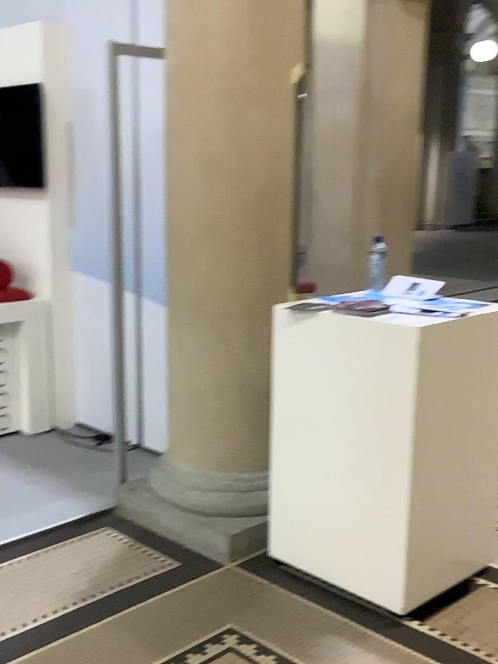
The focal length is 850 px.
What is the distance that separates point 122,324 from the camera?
443cm

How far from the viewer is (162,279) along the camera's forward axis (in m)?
3.83

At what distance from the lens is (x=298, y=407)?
3041 mm

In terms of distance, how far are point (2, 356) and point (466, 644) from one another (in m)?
2.91

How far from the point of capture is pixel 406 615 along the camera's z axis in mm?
2826

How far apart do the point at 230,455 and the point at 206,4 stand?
5.60ft

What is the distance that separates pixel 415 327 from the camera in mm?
2691

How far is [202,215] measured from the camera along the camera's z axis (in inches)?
127

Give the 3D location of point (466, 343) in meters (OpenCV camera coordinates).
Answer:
(0.72, 0.04, 2.86)

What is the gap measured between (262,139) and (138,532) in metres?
1.65

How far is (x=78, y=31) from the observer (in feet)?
14.4

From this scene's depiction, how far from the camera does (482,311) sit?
114 inches

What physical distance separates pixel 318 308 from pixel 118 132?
6.00 ft

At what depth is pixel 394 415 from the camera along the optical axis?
275cm

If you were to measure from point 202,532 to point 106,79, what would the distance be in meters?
2.35

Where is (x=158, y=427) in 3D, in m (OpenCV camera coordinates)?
(-0.46, 0.48, 4.26)

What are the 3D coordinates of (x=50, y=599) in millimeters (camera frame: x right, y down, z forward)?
(-685, 926, 2879)
